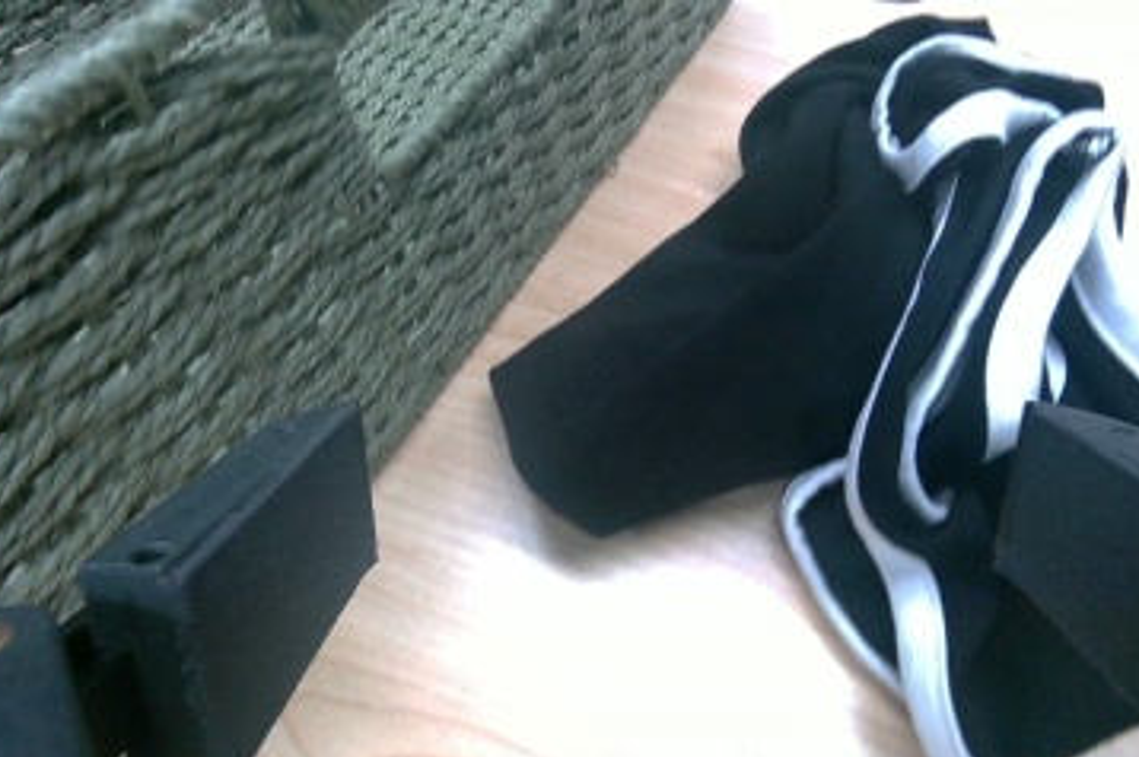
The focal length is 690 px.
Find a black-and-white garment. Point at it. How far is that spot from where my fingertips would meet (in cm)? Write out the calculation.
Where the fingertips would meet: at (679, 434), depth ≈ 11.2 cm
Black-and-white garment: at (886, 297), depth ≈ 15.9 cm
Forward = object depth - fingertip depth = 15.9 - 11.2 = 4.7 cm
Right of the fingertips ≈ 5.1 cm
Down from the fingertips ≈ -2.8 cm
Straight-line distance = sqrt(forward^2 + right^2 + down^2) = sqrt(4.7^2 + 5.1^2 + (-2.8)^2) = 7.5 cm
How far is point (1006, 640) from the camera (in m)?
0.15
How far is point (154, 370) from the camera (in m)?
0.12
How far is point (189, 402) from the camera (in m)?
0.13
